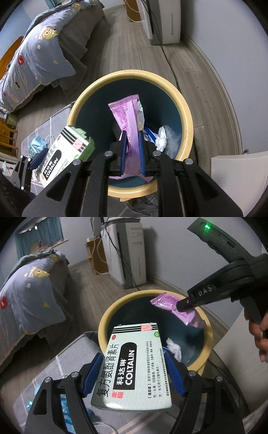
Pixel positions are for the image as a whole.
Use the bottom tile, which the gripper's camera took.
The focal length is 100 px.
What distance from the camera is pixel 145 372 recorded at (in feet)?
0.304

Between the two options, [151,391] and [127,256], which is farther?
[127,256]

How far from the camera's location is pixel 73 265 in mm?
2106

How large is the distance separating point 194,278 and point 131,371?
2.055ft

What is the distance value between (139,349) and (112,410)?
0.073 m

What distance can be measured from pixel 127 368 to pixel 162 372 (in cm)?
3.5

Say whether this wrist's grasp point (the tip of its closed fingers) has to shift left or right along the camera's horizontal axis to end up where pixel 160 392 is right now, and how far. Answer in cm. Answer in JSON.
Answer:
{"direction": "right", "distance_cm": 2.2}

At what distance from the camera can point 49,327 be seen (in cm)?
43.1

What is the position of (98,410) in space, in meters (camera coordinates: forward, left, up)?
(0.137, 0.067, -0.155)

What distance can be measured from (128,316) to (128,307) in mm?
26

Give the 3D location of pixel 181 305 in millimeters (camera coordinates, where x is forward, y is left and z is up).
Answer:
(161, -81, 37)

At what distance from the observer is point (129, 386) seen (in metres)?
0.081

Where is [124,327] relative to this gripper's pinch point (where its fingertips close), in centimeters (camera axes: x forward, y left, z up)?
(3.0, 1.5, 3.5)

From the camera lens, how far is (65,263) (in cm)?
115.3

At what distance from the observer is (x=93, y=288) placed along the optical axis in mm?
931

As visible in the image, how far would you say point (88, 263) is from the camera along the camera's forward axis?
1897 millimetres

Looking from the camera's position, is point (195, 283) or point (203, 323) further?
point (195, 283)

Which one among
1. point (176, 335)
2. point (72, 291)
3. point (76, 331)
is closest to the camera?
point (176, 335)

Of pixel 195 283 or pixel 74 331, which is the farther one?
pixel 74 331

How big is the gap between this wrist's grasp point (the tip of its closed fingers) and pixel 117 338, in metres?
0.032

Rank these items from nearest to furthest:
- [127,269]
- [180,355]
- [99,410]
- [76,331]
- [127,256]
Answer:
[99,410] < [180,355] < [76,331] < [127,256] < [127,269]

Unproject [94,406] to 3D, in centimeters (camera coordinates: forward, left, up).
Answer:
(6.7, 3.6, -7.0)

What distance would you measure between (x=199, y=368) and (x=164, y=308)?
13.3 cm

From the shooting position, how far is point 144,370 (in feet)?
0.311

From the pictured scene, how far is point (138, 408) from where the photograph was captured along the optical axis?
0.207 ft

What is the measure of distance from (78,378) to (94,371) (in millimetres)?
21

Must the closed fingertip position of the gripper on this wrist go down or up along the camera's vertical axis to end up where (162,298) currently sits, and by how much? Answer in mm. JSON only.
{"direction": "up", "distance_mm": 95}
